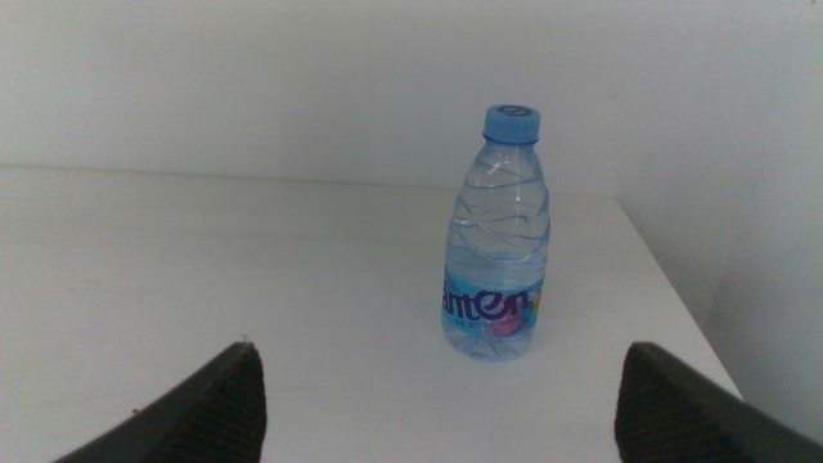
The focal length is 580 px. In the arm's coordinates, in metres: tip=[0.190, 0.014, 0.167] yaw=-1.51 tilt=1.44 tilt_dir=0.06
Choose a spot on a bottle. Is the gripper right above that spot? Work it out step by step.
Bottle: at (498, 225)
Going straight down, the gripper lands: below the image
Gap right in the image: about 0.049 m
Gap up in the image: about 0.223 m
Image right, in the arm's axes = (cos(yaw), sin(yaw)) = (cos(-1.51), sin(-1.51)) = (0.061, -0.998)
Image up, in the arm's axes = (-sin(yaw), cos(yaw)) = (0.998, 0.061)
Move = gap right * image right + gap up * image up = 0.049 * (0.061, -0.998) + 0.223 * (0.998, 0.061) = (0.226, -0.035) m
New position = tip + move = (0.190, 0.014) + (0.226, -0.035) = (0.416, -0.021) m
Distance to move = sqrt(0.226^2 + (-0.035)^2) = 0.229 m
Lined up (within 0.02 m)? 0.229 >= 0.02, so no
